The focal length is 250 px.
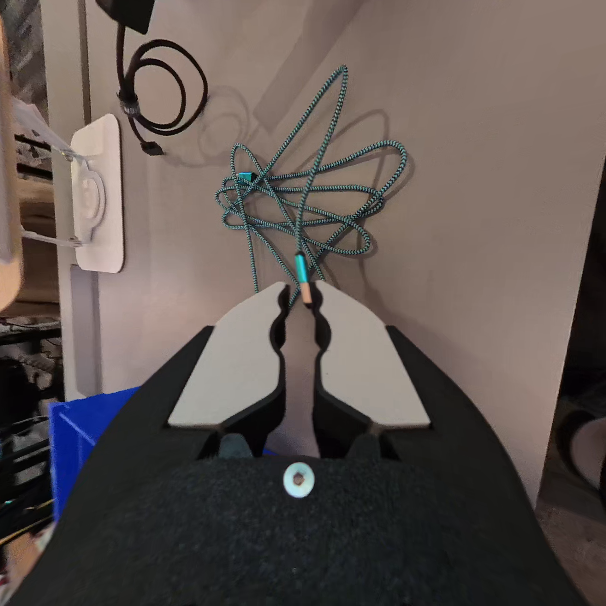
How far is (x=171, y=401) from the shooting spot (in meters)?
0.068

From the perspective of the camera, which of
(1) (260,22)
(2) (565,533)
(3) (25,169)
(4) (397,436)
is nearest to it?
(4) (397,436)

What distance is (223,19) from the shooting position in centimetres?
24.6

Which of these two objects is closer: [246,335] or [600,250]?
[246,335]

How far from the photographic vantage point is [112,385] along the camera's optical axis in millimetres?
433

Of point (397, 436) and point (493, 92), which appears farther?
point (493, 92)

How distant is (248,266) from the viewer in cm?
25.7

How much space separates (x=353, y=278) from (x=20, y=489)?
3.183 metres

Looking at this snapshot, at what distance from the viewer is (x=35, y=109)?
31.2 cm

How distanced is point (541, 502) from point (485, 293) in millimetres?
1020

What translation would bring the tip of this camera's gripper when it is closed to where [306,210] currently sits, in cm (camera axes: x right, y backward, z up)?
(0.4, -7.4, 6.9)

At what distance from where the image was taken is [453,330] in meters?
0.168

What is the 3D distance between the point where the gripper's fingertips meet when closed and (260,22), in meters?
0.255

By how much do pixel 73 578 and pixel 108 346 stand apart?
496 mm

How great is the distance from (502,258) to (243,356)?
0.161 m

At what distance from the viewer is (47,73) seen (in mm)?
468

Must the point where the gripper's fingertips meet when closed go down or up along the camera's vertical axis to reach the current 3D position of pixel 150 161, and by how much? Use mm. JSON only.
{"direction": "up", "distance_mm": 173}

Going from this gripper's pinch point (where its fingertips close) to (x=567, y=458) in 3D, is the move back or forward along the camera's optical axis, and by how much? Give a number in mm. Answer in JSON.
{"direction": "forward", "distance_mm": 541}

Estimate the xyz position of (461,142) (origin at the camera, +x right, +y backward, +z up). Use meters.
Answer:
(0.099, -0.158, 0.100)

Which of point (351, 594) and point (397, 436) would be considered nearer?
point (351, 594)

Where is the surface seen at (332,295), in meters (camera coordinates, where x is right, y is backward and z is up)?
(0.013, -0.112, 0.003)

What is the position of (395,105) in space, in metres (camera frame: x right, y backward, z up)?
(0.064, -0.175, 0.136)

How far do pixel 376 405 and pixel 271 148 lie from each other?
23.8 centimetres

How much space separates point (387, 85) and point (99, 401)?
0.432m

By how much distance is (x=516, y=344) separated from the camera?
5.98 inches

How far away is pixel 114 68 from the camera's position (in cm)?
35.3

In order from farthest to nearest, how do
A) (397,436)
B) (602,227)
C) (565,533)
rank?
(565,533), (602,227), (397,436)
